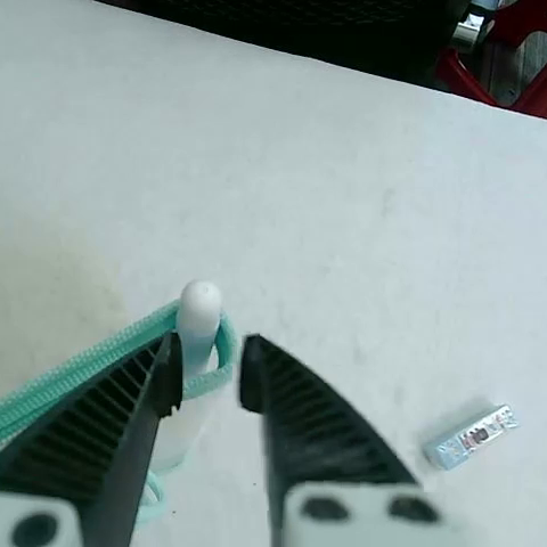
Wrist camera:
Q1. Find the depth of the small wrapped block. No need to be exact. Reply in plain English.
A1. From the lens, the small wrapped block is about 340 mm away.

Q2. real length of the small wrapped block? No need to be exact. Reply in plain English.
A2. In real life, the small wrapped block is about 67 mm long.

